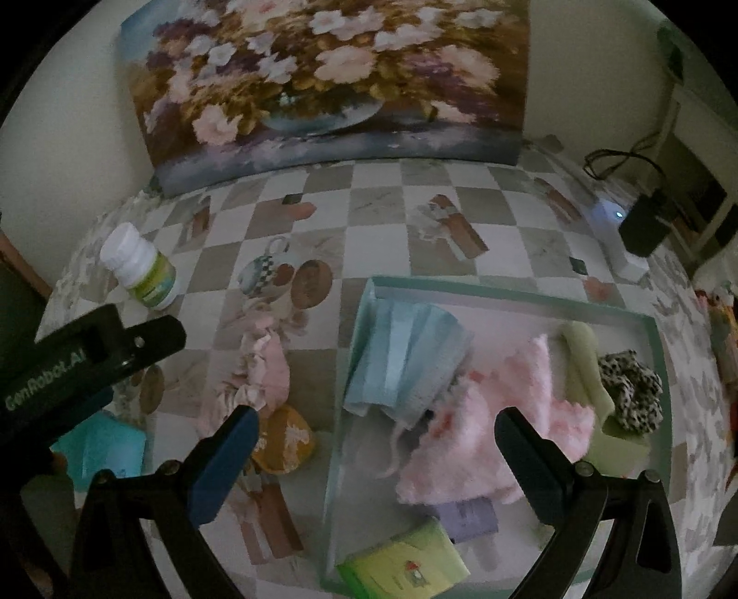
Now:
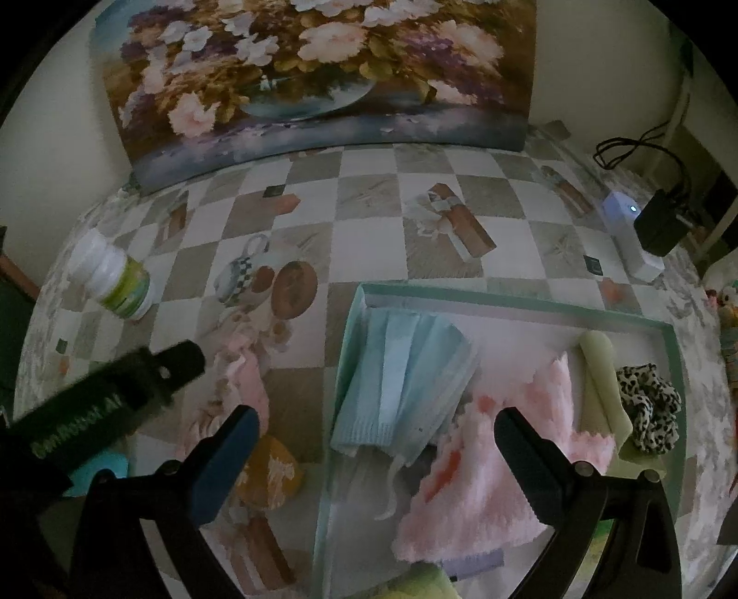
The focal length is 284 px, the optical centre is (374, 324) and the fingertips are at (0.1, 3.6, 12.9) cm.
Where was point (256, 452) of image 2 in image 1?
[274, 421]
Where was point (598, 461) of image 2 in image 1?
[580, 431]
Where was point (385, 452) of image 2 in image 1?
[390, 417]
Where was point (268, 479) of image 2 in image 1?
[284, 444]
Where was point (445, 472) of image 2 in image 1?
[440, 429]
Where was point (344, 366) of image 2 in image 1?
[355, 343]
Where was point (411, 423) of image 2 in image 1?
[412, 393]
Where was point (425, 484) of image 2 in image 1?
[423, 440]
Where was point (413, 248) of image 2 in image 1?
[415, 250]
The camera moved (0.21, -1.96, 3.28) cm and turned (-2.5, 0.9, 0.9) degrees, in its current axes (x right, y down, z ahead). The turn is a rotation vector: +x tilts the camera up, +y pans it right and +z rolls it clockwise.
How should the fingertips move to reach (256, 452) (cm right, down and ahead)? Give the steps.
Same point in image 1: (274, 421)
Lens distortion: too large to triangulate
Depth ≈ 15.8 cm
Right of the camera ≈ -7.6 cm
Down from the camera ≈ 8.3 cm
Offset = (right, down, depth) - fingertips = (-7.6, 8.3, 15.8) - (0.1, 3.6, 12.9) = (-7.7, 4.7, 2.9) cm
Between the fingers? no
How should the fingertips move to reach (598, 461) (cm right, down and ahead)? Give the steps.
Same point in image 1: (580, 431)
Lens distortion: too large to triangulate
Depth ≈ 11.4 cm
Right of the camera ≈ 13.4 cm
Down from the camera ≈ 8.2 cm
Offset = (right, down, depth) - fingertips = (13.4, 8.2, 11.4) - (0.1, 3.6, 12.9) = (13.3, 4.6, -1.5) cm
Between the fingers? no
